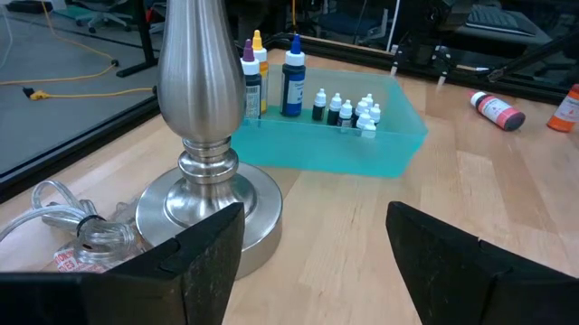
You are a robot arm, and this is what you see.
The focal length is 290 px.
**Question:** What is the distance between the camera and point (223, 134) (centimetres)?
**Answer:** 19.8 centimetres

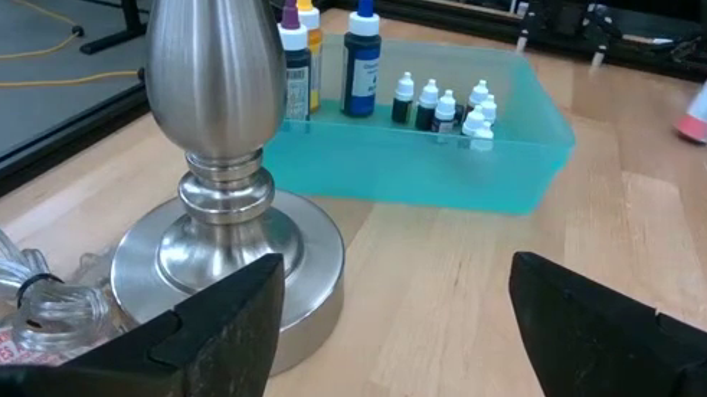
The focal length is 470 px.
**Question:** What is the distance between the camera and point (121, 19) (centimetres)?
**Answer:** 302.5 centimetres

